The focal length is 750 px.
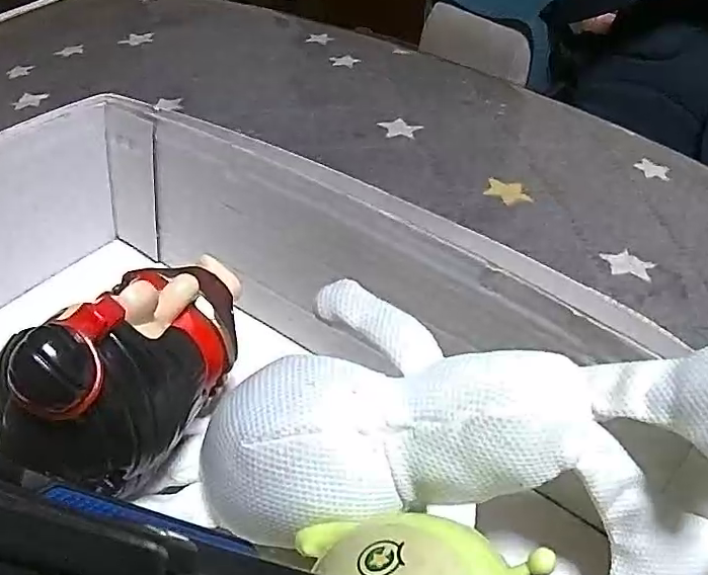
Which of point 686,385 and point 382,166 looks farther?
point 382,166

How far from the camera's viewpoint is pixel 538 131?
0.435 m

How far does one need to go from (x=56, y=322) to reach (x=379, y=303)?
3.34 inches

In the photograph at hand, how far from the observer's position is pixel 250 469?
0.568ft

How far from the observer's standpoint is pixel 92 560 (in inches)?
2.40

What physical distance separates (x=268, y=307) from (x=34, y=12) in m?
0.517

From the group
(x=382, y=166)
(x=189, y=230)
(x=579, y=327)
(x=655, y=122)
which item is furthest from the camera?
(x=655, y=122)

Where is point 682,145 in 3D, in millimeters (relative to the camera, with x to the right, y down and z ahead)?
(495, -240, 1078)

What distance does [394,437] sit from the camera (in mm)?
172

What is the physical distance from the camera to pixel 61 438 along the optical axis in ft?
0.536

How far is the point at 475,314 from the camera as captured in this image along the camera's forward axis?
0.206m

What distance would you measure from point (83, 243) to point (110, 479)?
15.2 centimetres

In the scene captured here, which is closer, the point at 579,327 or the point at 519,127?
the point at 579,327

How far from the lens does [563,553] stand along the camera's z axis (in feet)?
0.660

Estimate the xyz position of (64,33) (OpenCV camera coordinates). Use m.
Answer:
(-0.234, -0.217, 0.562)

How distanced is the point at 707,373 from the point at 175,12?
556mm

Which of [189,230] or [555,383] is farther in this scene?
[189,230]

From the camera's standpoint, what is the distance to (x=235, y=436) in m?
0.177

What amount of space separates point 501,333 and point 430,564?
0.302 feet

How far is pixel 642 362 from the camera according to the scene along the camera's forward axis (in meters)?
0.172

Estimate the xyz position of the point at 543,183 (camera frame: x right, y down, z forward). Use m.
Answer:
(0.096, -0.056, 0.383)

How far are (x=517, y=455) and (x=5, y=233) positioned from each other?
20.8 centimetres

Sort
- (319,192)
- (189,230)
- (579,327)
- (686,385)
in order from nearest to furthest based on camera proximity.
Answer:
(686,385) < (579,327) < (319,192) < (189,230)
